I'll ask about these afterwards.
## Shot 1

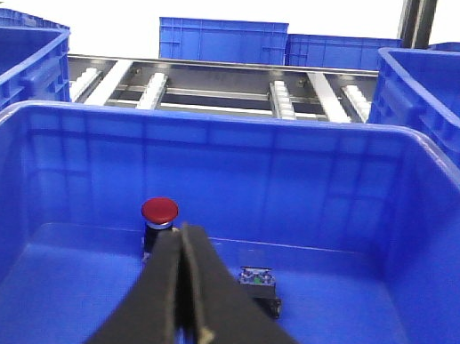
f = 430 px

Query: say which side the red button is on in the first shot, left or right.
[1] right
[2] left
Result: [2]
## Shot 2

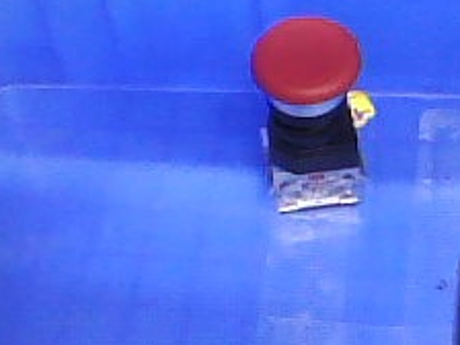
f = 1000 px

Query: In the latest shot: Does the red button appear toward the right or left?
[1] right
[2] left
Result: [1]
